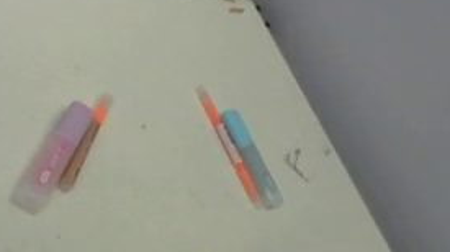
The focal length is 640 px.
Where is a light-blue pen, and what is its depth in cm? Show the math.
Location: (234, 126)
Edges: (228, 111), (275, 206)
Span in pixels = √((275 − 228)² + (206 − 111)²) = 106 px
Physical span ≈ 11.8 cm
Depth = focal length × physical span / span in pixels = 640 × 11.8 / 106 = 71.2 cm
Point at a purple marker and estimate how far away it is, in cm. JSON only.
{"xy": [43, 175], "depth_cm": 51.3}
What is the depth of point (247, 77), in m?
0.789
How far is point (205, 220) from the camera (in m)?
0.619
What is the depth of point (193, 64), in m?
0.733
